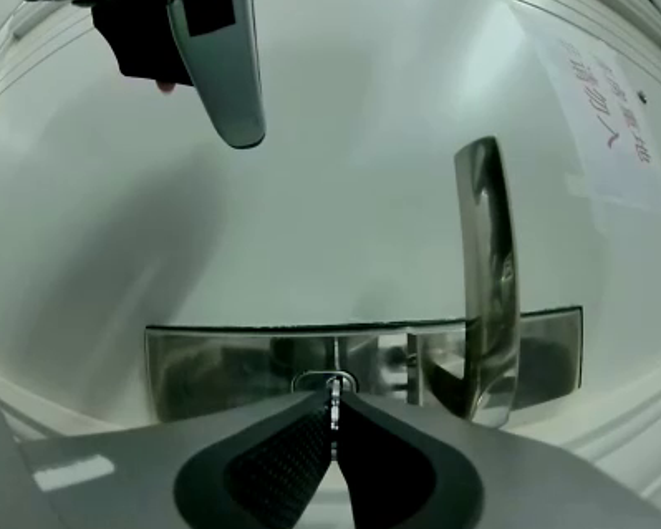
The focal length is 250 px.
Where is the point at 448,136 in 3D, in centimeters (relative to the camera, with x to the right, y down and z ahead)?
(9.1, -10.1, 17.1)

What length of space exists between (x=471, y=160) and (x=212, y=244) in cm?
16.4

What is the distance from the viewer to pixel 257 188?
170 mm

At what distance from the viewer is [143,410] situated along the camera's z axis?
14.7 centimetres

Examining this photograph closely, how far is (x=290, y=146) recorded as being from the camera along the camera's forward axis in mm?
174

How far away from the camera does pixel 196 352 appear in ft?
0.485

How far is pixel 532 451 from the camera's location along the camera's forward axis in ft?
0.164

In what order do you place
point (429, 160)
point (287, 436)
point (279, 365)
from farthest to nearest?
1. point (429, 160)
2. point (279, 365)
3. point (287, 436)

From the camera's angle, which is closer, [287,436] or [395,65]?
[287,436]

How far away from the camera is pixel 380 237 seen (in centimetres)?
16.2

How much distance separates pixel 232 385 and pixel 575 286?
269 mm

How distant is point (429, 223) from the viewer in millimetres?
162

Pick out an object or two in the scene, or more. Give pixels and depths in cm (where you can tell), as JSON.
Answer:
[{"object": "silver lever handle", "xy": [482, 267], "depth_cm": 9.3}, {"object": "shiny steel lock plate", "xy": [216, 367], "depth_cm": 14.6}, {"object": "thin metal key", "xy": [335, 397]}]

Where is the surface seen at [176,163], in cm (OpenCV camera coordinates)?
(-12.3, -8.0, 17.5)

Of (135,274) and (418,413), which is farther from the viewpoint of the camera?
(135,274)

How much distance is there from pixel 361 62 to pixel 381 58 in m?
0.019

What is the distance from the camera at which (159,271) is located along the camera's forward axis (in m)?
0.164

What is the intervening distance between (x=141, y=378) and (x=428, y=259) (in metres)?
0.224
